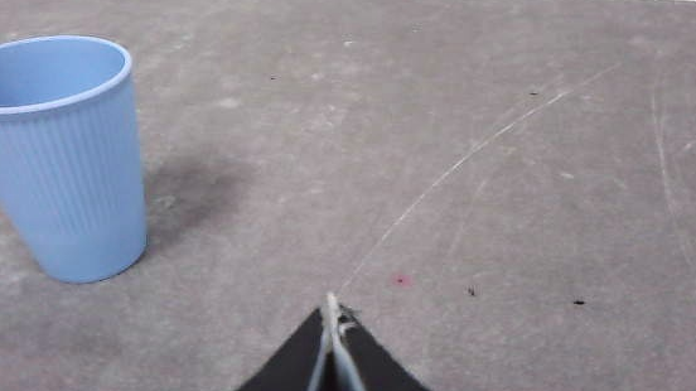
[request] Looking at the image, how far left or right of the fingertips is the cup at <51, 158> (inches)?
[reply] left: 4.6 inches
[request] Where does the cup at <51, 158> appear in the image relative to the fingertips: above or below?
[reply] above
